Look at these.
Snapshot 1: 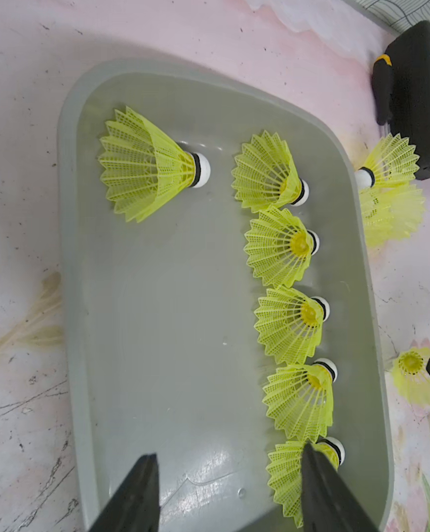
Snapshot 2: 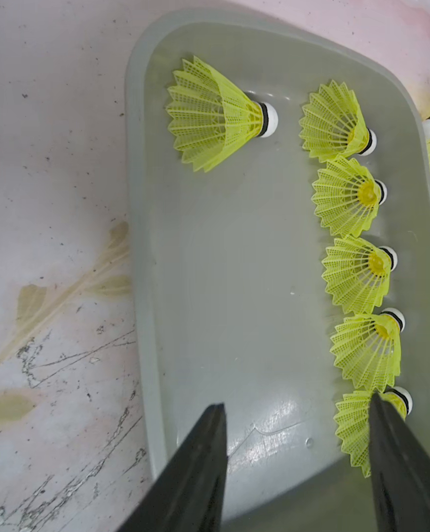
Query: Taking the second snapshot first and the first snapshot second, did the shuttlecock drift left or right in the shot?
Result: left
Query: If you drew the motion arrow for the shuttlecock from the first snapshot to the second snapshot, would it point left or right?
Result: right
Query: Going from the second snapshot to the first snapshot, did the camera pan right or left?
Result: right
